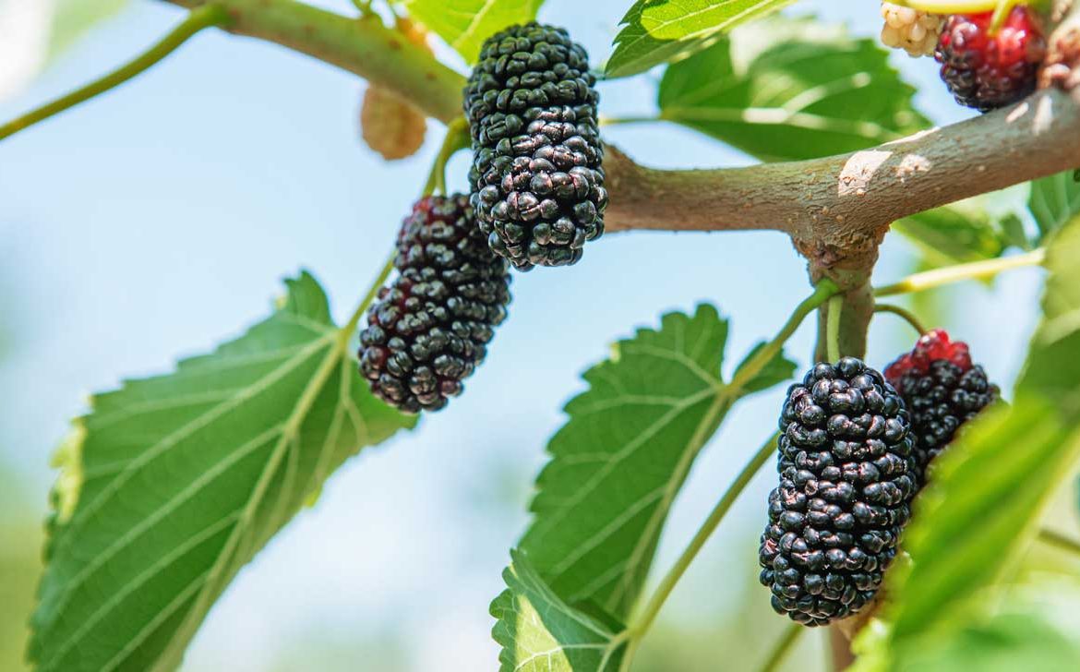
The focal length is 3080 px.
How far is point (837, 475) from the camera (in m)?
0.349
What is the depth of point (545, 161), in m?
0.362
